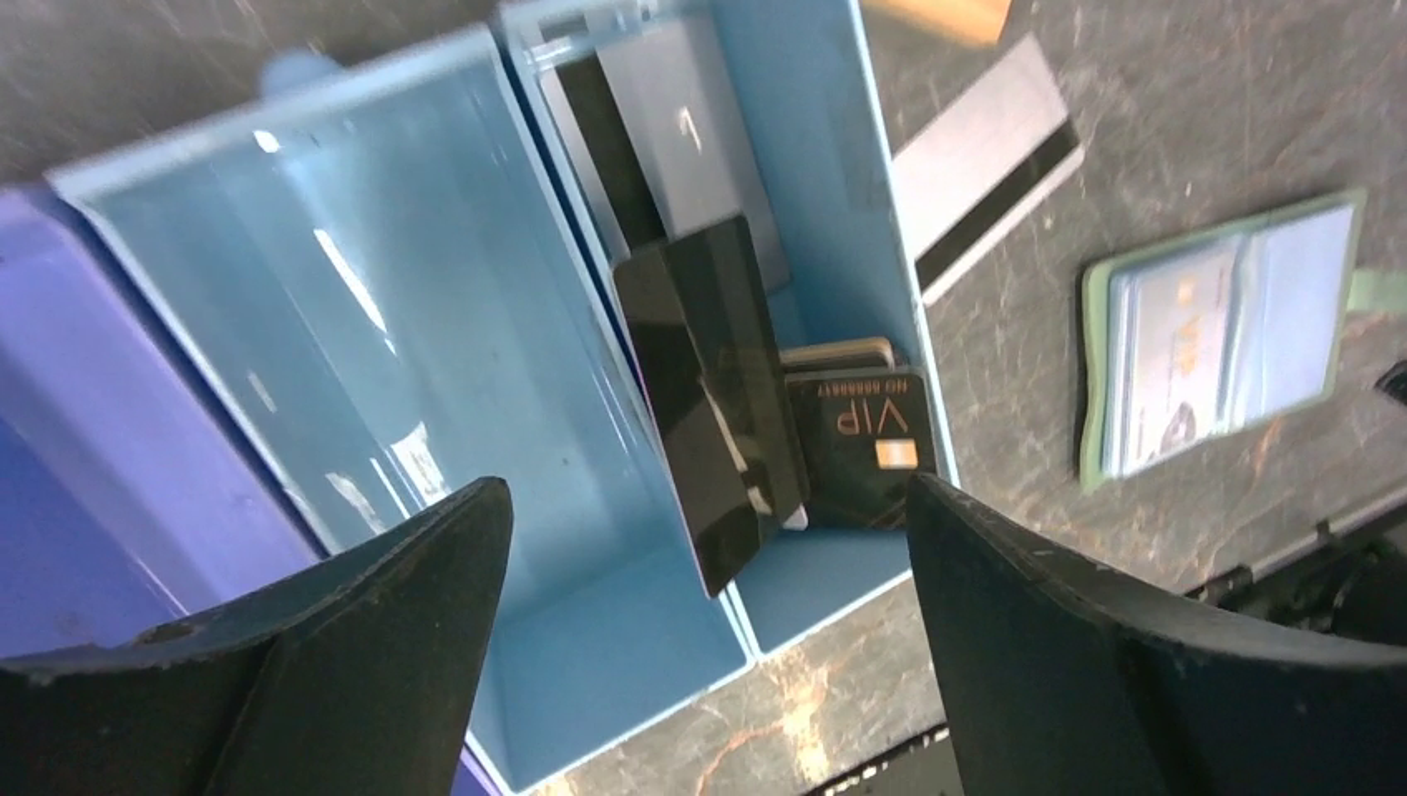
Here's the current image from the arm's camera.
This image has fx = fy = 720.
(1) Let's figure out how wide the black VIP card @ (861, 407) is.
Solution: ~3.7cm.
(2) So how far away from us is the light blue tray @ (334, 231) in this picture?
Solution: ~19.5cm.
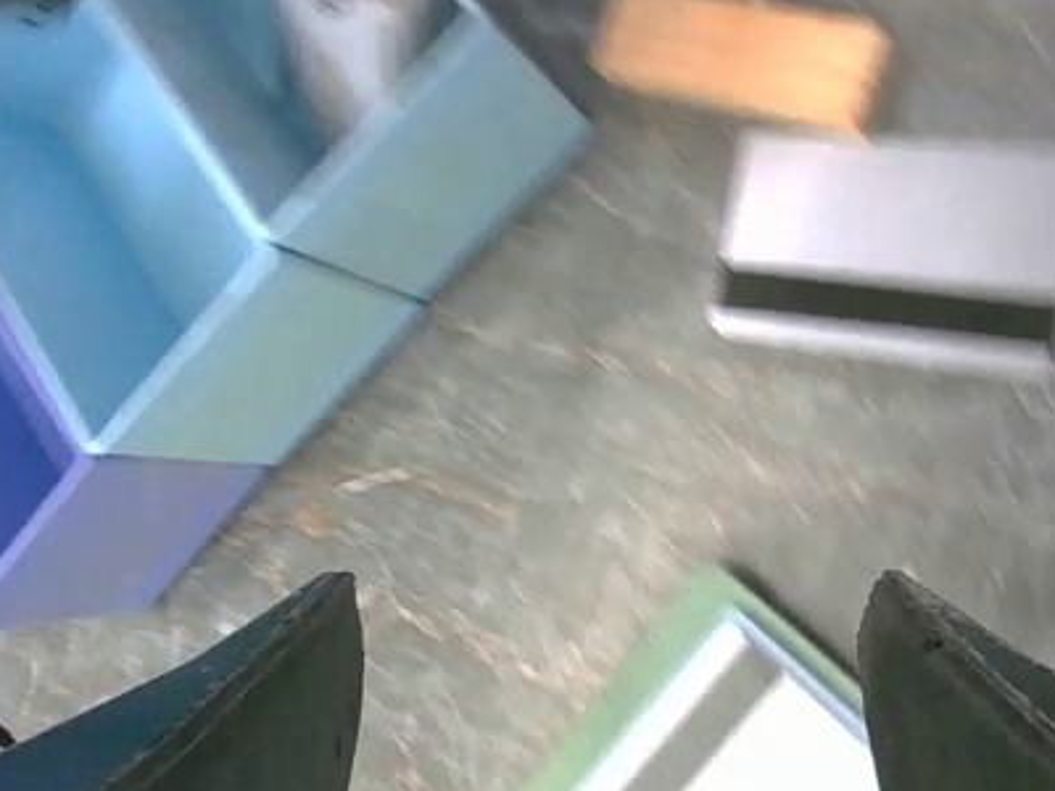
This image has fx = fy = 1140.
(3) Let's figure out how wide the plain wooden block @ (763, 59) is.
Solution: ~2.8cm.
(4) So how far away from us is the plain wooden block @ (763, 59) in this picture?
Solution: ~28.5cm.
